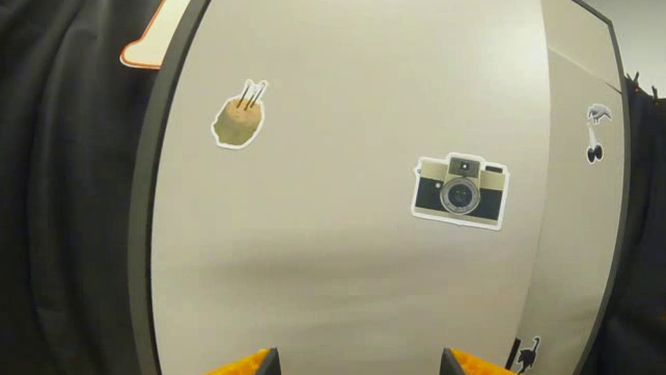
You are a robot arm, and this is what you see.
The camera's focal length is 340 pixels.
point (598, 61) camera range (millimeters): 314
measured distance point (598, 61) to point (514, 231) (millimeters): 359
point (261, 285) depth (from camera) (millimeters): 202
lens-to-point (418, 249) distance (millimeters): 192
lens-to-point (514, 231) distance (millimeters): 184
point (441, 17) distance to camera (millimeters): 201
